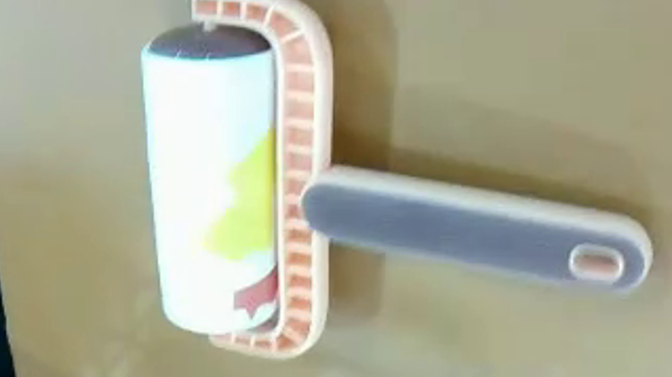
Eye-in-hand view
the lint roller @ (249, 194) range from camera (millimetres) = 263
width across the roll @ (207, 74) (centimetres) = 4.5
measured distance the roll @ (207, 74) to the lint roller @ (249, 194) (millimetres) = 46
